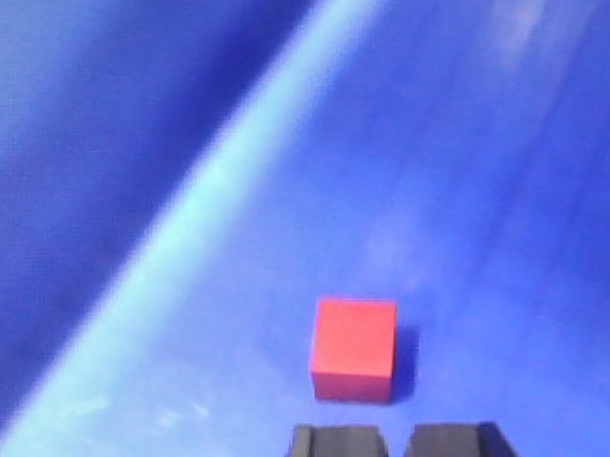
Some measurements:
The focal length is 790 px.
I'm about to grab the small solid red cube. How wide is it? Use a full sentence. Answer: Width-wise, the small solid red cube comes in at 34 mm.
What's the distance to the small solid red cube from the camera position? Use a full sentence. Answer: Along the camera's viewing axis, the small solid red cube is 348 mm out.
